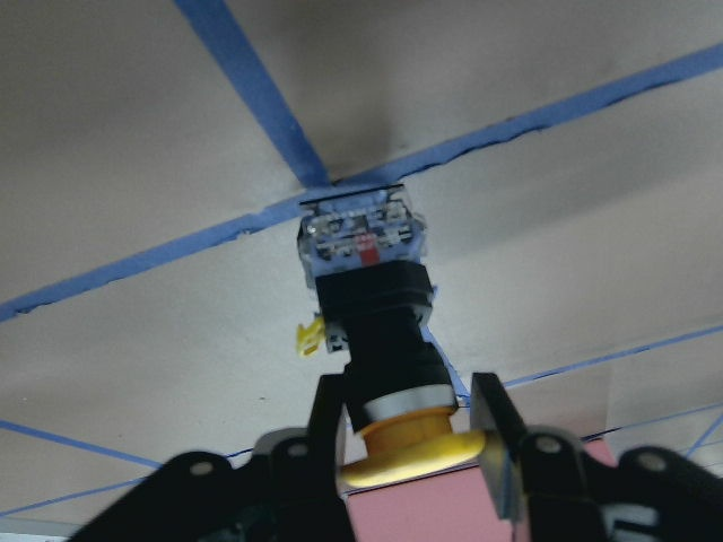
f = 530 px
### Which one is less deep in the scene, pixel 625,168 or pixel 567,280?
pixel 625,168

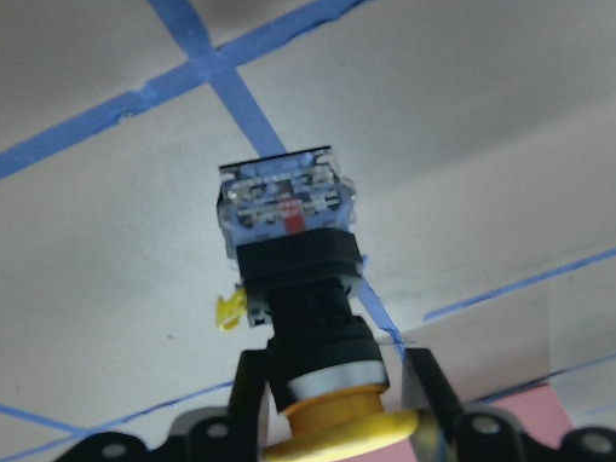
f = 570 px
### Which one is less deep in the scene, pixel 4,232 or pixel 531,294?
pixel 4,232

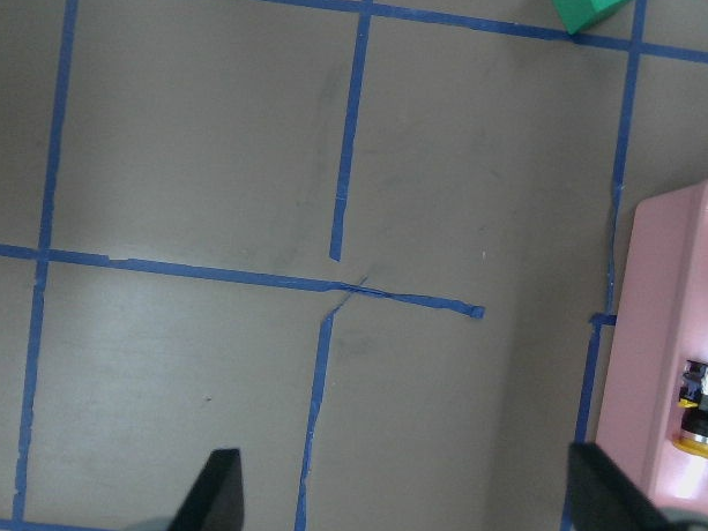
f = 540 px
### Which one is less deep in the scene, pixel 677,349 or pixel 67,503?
pixel 677,349

